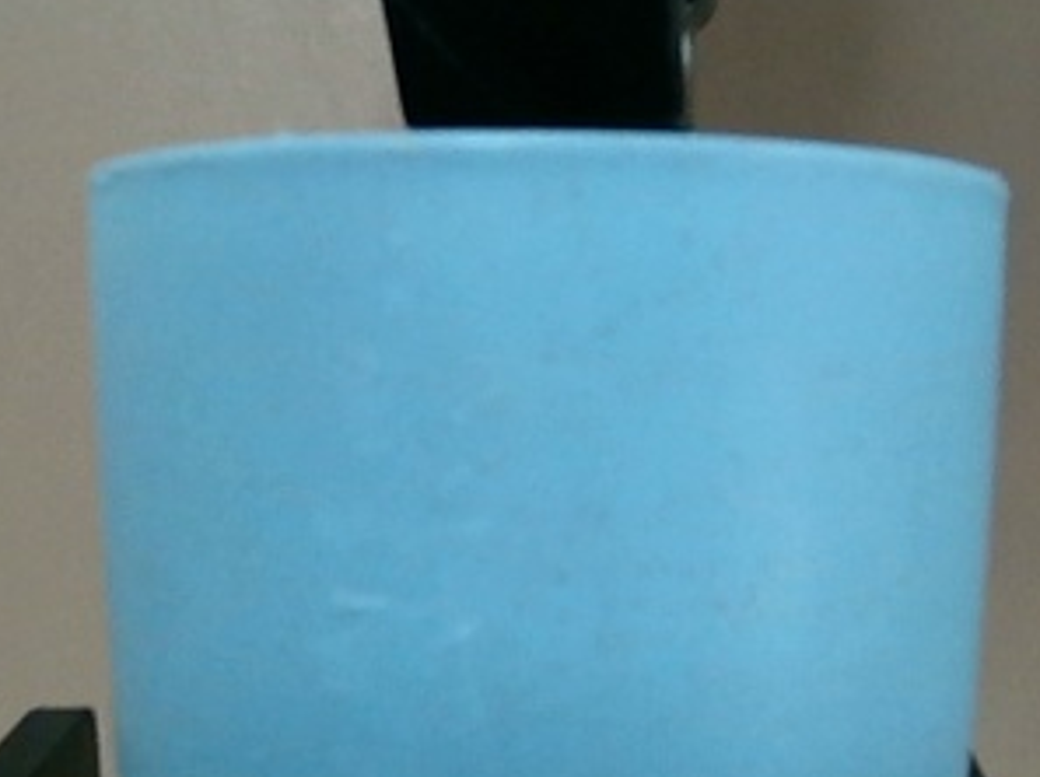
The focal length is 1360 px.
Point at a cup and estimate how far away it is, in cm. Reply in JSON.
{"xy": [548, 470], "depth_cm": 9.0}
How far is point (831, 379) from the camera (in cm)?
9.5
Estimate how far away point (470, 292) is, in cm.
8.9
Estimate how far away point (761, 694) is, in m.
0.095
